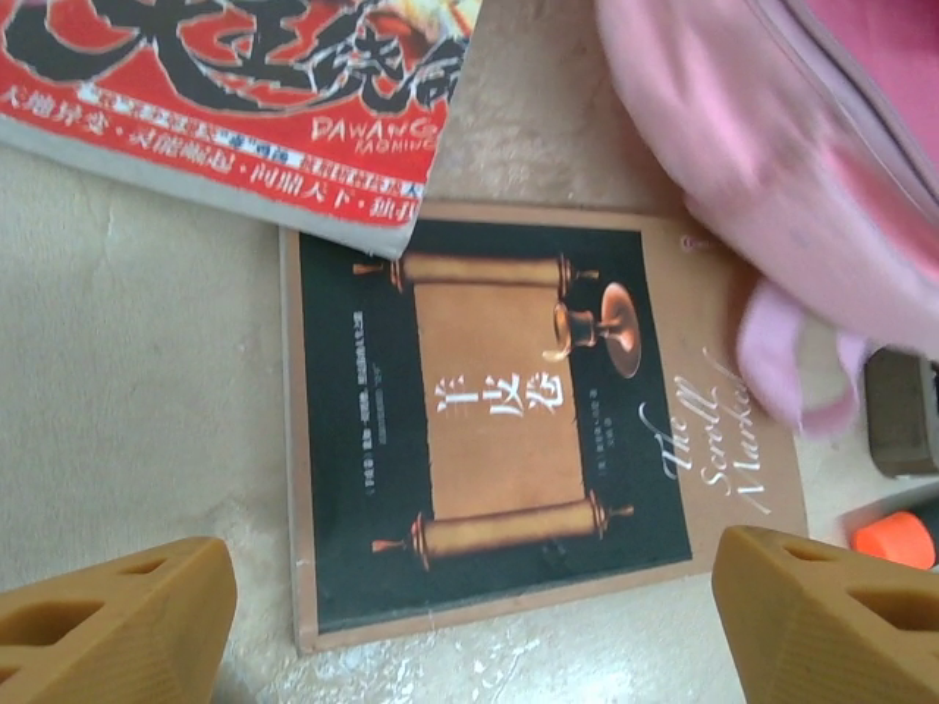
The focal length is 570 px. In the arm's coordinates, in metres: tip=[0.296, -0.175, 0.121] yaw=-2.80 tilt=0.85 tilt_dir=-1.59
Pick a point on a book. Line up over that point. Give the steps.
Book: pixel (528, 427)
Spot straight below the gripper: (357, 548)
Offset right in the image ≈ 0.058 m
Offset up in the image ≈ 0.041 m
Image right, in the arm's axes = (cos(yaw), sin(yaw)) = (cos(-2.80), sin(-2.80)) = (-0.942, -0.335)
Image up, in the arm's axes = (-sin(yaw), cos(yaw)) = (0.335, -0.942)
Move = offset right * image right + offset up * image up = 0.058 * (-0.942, -0.335) + 0.041 * (0.335, -0.942) = (-0.041, -0.058) m
Goal = tip + move = (0.296, -0.175) + (-0.041, -0.058) = (0.255, -0.233) m
Distance to move = sqrt((-0.041)^2 + (-0.058)^2) = 0.071 m
Lined up already (within 0.02 m)? 0.071 >= 0.02, so no
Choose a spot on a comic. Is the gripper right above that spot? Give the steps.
Comic: pixel (250, 88)
Spot straight below the gripper: (357, 548)
Offset right in the image ≈ -0.049 m
Offset up in the image ≈ 0.146 m
Image right, in the arm's axes = (cos(yaw), sin(yaw)) = (cos(-2.80), sin(-2.80)) = (-0.942, -0.335)
Image up, in the arm's axes = (-sin(yaw), cos(yaw)) = (0.335, -0.942)
Move = offset right * image right + offset up * image up = -0.049 * (-0.942, -0.335) + 0.146 * (0.335, -0.942) = (0.095, -0.121) m
Goal = tip + move = (0.296, -0.175) + (0.095, -0.121) = (0.391, -0.296) m
Distance to move = sqrt(0.095^2 + (-0.121)^2) = 0.154 m
Lined up (within 0.02 m)? 0.154 >= 0.02, so no
